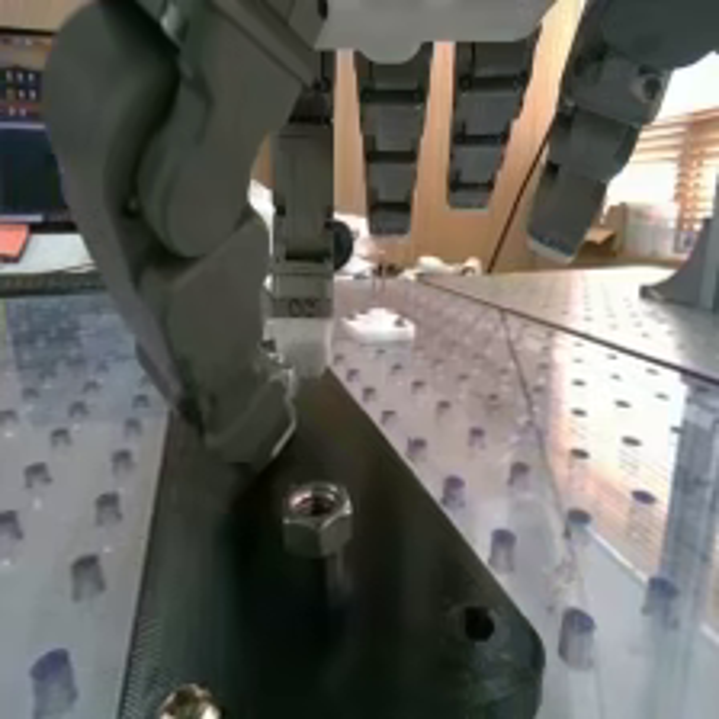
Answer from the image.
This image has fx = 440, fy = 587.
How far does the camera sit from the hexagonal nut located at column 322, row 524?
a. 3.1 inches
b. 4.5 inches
a

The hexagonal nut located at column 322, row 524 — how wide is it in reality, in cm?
1.3 centimetres

